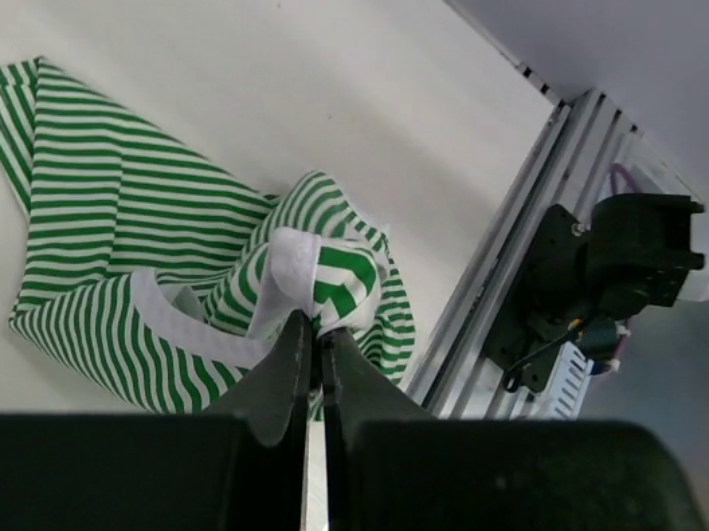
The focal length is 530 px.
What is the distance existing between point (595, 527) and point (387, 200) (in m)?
0.453

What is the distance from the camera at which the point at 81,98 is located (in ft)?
1.187

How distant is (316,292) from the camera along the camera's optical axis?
0.138 metres

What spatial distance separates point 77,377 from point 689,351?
0.618m

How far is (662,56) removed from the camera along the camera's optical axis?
0.609m

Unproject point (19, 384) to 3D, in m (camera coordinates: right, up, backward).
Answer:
(-0.206, -0.073, -0.310)

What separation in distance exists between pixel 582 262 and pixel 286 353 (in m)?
0.403

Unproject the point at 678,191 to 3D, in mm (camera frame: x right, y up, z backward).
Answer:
(415, 96, -685)

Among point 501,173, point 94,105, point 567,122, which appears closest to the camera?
point 94,105

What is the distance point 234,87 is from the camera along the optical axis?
439 millimetres

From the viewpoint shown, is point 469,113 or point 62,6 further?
point 469,113

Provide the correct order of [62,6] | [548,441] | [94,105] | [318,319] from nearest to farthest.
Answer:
[548,441] < [318,319] < [94,105] < [62,6]

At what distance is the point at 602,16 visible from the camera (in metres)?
0.608

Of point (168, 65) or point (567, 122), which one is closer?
point (168, 65)

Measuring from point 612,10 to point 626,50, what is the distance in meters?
0.052

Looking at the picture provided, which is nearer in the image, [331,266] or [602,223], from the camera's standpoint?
[331,266]

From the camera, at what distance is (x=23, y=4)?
378 mm

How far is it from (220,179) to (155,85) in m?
0.099

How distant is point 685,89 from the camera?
623mm

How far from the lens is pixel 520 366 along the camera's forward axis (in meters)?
0.476

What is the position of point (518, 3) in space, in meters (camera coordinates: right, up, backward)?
(0.200, 0.320, -0.639)

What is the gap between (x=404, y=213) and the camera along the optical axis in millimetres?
483

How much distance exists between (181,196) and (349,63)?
0.230 m
